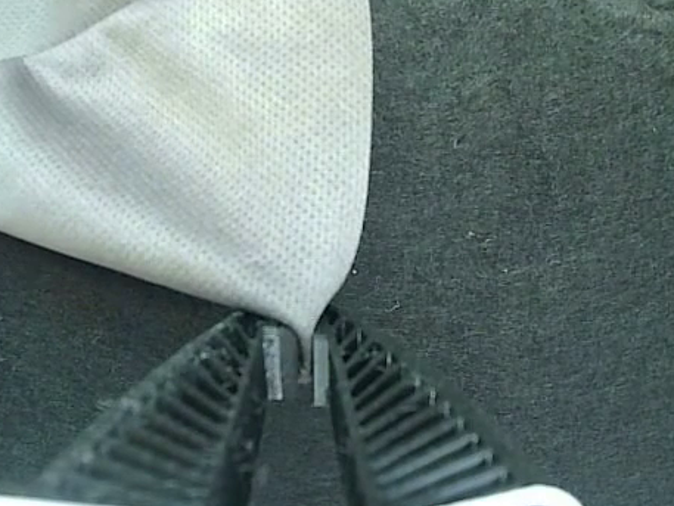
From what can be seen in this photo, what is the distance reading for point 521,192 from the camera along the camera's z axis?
0.191 m

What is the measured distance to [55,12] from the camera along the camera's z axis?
0.548 feet

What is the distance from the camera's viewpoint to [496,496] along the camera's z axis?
8.4 cm

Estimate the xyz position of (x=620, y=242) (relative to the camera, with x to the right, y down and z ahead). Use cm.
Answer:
(8.4, -0.3, 19.8)

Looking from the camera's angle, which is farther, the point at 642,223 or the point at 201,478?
the point at 642,223

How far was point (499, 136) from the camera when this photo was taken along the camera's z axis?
185 mm

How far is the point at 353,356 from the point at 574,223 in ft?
0.344

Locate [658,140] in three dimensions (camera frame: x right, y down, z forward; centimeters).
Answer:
(9.1, -3.2, 18.7)

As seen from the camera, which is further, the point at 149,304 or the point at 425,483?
the point at 149,304

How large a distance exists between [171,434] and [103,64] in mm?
91

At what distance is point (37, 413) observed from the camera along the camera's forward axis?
218mm

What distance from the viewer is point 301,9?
145 millimetres

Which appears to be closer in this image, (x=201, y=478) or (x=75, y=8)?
(x=201, y=478)

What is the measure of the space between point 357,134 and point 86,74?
0.063 meters

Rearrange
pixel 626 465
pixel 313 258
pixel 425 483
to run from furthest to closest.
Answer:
pixel 626 465, pixel 313 258, pixel 425 483

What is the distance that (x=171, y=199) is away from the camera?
14.6 cm

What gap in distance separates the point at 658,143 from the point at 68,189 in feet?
0.516

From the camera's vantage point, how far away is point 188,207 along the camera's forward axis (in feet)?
0.475

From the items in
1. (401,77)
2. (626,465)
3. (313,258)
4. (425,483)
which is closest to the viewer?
(425,483)

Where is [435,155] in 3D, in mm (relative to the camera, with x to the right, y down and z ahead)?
(28, -28, 187)

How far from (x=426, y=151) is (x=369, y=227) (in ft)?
0.092

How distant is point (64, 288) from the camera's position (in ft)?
0.659
